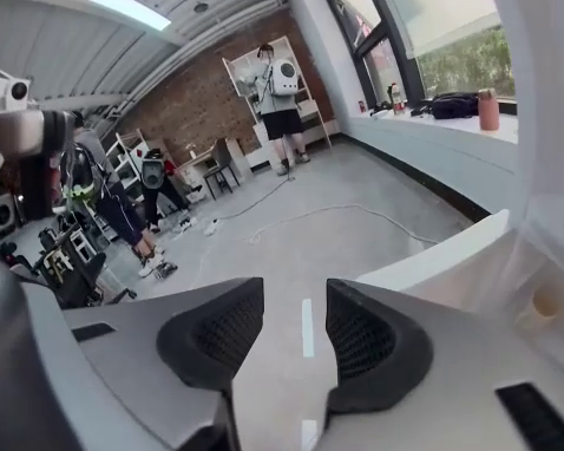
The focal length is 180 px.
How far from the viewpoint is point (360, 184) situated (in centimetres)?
123.7

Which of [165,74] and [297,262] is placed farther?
[165,74]

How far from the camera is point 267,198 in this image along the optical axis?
181.8cm

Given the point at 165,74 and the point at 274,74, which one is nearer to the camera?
the point at 274,74

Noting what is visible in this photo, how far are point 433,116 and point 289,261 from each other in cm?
110.6

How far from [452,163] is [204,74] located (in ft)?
12.63

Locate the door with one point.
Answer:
[446, 256]

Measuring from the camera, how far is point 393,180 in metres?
1.08

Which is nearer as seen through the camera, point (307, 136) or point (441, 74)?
point (441, 74)

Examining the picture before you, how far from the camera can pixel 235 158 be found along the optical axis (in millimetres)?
2947

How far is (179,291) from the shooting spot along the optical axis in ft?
3.69

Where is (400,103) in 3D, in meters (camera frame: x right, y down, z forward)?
(0.808, -0.805, 0.887)

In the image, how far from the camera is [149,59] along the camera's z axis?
200.0 centimetres

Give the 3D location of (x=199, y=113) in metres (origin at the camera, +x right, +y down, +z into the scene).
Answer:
(-1.646, -2.109, 2.915)

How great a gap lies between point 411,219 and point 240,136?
322.6 centimetres

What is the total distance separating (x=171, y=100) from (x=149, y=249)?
307.3cm

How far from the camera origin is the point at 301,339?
0.59 meters

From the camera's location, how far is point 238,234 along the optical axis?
4.714 feet
